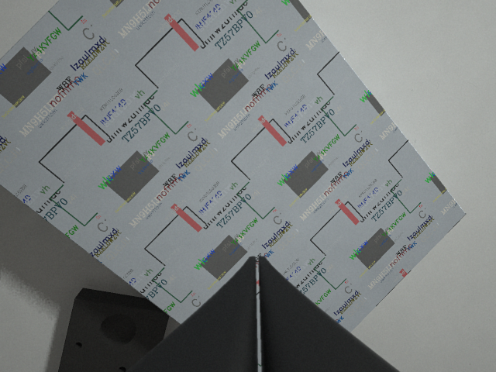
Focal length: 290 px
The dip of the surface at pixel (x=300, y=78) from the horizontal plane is 0°.
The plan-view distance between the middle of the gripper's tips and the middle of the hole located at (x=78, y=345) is 13 cm.
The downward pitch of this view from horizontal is 77°.
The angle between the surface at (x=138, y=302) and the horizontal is 90°.
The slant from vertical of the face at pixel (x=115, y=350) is 90°.
